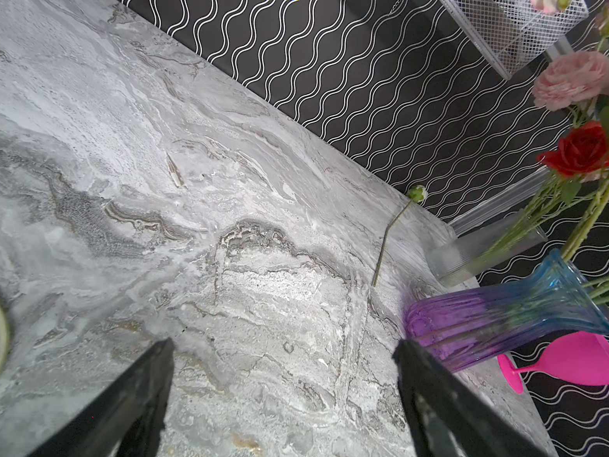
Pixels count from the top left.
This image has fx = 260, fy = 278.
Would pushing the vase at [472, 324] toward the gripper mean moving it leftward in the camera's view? yes
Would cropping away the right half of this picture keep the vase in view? no
